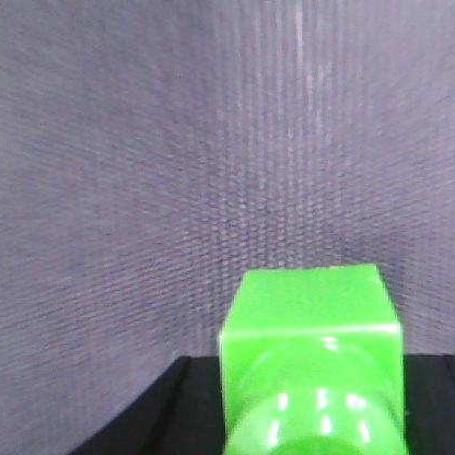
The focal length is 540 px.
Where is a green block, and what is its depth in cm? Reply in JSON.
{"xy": [316, 454], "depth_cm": 7.5}
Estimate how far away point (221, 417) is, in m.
0.088
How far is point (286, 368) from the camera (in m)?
0.083
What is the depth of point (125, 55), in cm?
13.8
